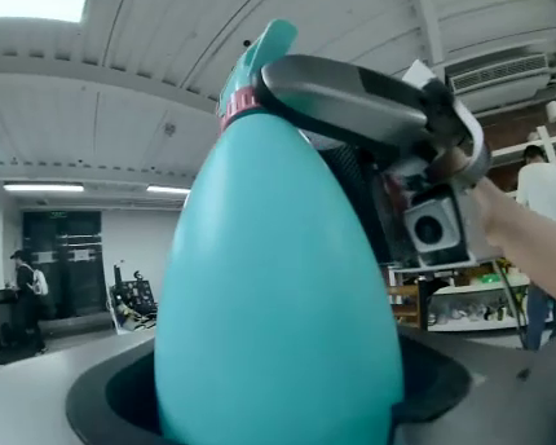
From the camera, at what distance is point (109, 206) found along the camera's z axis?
336.3cm

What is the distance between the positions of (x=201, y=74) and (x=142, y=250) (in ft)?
13.027

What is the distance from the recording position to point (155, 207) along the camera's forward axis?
4117 mm

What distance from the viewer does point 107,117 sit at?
1596mm

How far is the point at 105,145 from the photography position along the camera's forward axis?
79.57 inches

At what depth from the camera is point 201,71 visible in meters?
1.482

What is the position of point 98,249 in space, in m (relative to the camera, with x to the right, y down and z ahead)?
(-3.869, 0.536, 3.300)

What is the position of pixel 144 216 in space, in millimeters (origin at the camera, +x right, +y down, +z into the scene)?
(-3172, -162, 4095)

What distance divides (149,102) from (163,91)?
1.107 feet

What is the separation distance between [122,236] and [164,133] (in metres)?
2.892

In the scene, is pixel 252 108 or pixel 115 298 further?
pixel 115 298

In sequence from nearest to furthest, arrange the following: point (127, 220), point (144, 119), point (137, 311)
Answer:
point (137, 311)
point (144, 119)
point (127, 220)

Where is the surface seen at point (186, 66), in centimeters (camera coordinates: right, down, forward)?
(-80.0, -139.5, 138.3)

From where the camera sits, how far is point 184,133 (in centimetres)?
230.9

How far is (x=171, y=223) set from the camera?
14.881ft

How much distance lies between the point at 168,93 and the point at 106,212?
3.551m

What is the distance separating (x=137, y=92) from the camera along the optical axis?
1308mm

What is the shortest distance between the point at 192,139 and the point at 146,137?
1.990ft

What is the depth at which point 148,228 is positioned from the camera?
4121mm

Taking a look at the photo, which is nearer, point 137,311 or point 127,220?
point 137,311

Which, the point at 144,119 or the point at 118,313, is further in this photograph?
the point at 144,119

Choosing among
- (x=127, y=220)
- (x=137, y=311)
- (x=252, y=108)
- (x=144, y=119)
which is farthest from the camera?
(x=127, y=220)

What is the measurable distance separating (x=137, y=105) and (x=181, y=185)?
6.254 feet
